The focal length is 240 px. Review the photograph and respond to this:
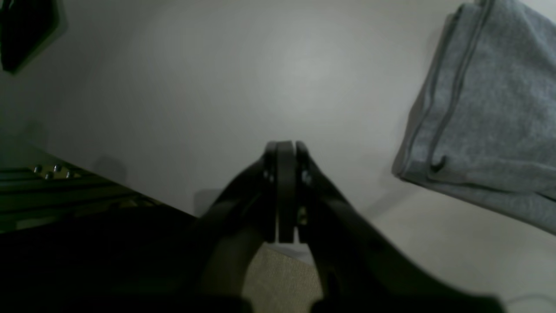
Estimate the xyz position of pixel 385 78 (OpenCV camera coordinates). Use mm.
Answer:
(87, -68, 199)

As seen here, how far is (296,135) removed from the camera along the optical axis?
0.22 meters

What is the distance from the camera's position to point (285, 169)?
9.5 centimetres

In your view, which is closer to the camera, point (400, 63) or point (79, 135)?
point (400, 63)

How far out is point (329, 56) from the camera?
8.43 inches

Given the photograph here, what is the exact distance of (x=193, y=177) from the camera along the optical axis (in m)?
0.25

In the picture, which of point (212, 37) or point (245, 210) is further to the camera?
point (212, 37)

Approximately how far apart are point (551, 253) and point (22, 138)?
575mm

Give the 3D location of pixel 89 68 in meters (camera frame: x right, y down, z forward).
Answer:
(-0.244, -0.114, 0.294)

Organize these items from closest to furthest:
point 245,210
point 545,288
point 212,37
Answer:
1. point 245,210
2. point 545,288
3. point 212,37

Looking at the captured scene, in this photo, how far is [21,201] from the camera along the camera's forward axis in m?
0.31

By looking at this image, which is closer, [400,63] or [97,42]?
[400,63]

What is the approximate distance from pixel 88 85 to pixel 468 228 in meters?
0.43

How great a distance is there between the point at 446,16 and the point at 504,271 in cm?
20.0

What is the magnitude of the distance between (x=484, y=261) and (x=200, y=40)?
326 mm

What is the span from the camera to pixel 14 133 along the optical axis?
12.65 inches

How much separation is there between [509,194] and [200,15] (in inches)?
12.86

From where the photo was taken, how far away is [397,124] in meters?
0.20

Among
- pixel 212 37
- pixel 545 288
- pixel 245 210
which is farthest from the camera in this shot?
pixel 212 37

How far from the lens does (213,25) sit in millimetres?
252

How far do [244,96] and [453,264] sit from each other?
229 mm

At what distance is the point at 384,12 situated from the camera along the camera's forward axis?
0.663 feet

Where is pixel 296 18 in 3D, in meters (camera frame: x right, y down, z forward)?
(0.013, -0.134, 0.225)
